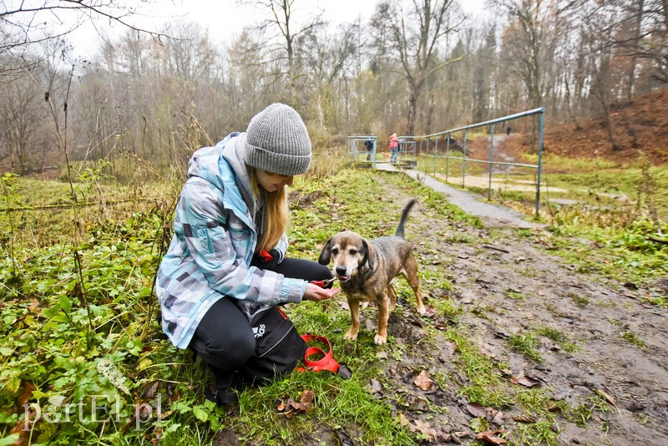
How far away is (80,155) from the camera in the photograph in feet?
17.5

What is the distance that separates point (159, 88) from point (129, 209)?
13210 millimetres

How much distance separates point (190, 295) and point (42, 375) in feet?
3.08

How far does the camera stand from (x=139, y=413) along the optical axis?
192 cm

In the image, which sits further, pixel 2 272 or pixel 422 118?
pixel 422 118

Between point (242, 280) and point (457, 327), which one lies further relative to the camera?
point (457, 327)

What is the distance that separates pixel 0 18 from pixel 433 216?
6.75 meters

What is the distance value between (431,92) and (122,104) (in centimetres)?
2915

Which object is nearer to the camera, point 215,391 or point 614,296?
point 215,391

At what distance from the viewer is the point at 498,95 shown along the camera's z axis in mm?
35625

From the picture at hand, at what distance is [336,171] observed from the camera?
1378 cm

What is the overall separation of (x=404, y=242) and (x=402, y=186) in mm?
7898

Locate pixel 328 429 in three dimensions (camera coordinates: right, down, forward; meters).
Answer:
(-0.03, 1.21, 1.97)

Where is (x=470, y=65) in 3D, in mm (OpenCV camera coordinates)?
(13977, -16114, 34375)

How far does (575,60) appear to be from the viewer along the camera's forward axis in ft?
69.9

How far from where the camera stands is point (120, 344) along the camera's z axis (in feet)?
7.46

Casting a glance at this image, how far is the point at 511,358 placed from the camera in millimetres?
2645

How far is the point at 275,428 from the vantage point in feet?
6.40

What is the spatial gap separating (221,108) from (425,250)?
21.5 m

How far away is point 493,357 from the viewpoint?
8.71 feet

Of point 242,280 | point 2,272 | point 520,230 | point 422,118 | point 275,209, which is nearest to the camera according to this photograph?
point 242,280

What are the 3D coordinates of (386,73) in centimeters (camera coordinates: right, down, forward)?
(461, -1324, 2966)

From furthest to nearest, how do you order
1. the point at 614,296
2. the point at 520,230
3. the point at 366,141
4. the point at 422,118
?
the point at 422,118 > the point at 366,141 > the point at 520,230 > the point at 614,296
